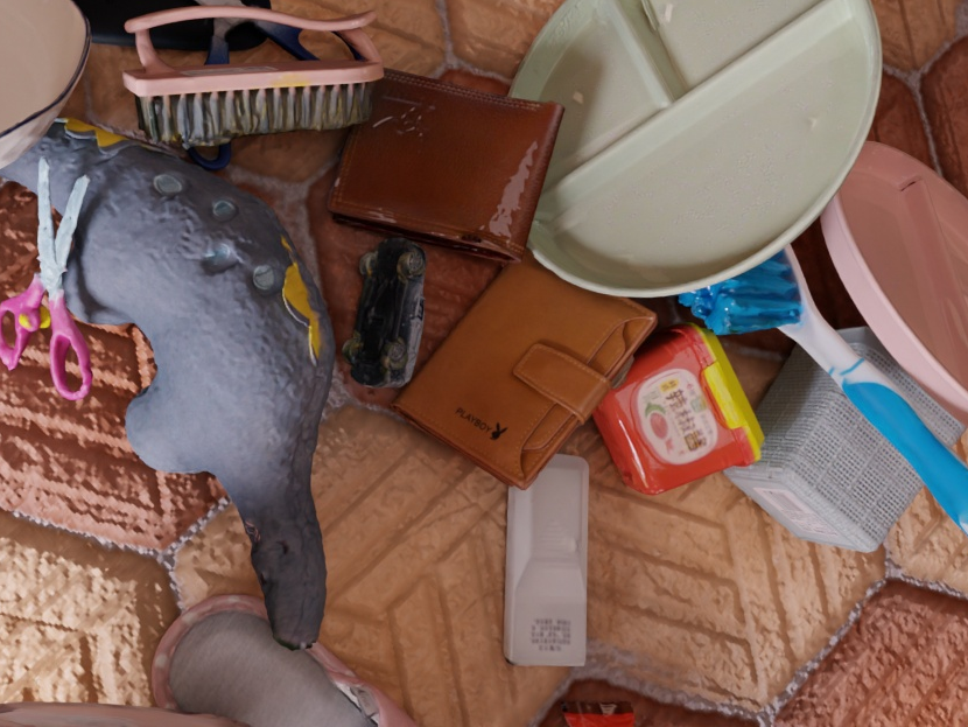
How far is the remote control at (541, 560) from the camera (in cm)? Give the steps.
Opposite edges: (558, 453), (554, 666)
True size across the view ≈ 12.8 cm
Size in pixels = sqrt((558 - 554)^2 + (666 - 453)^2) = 213 px
Focal length ≈ 1070 px
Depth = focal length * true size / size in pixels = 1070 * 12.8 / 213 = 64.3 cm
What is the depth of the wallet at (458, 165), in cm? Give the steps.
Opposite edges: (349, 135), (543, 186)
True size across the view ≈ 12.0 cm
Size in pixels = sqrt((543 - 349)^2 + (186 - 135)^2) = 201 px
Depth = focal length * true size / size in pixels = 1070 * 12.0 / 201 = 63.9 cm
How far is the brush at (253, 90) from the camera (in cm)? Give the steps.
Opposite edges: (123, 85), (378, 50)
True size across the view ≈ 14.3 cm
Size in pixels = sqrt((378 - 123)^2 + (85 - 50)^2) = 257 px
Depth = focal length * true size / size in pixels = 1070 * 14.3 / 257 = 59.5 cm
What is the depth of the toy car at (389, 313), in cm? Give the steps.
Opposite edges: (403, 237), (372, 388)
True size across the view ≈ 9.1 cm
Size in pixels = sqrt((403 - 372)^2 + (388 - 237)^2) = 154 px
Depth = focal length * true size / size in pixels = 1070 * 9.1 / 154 = 63.2 cm
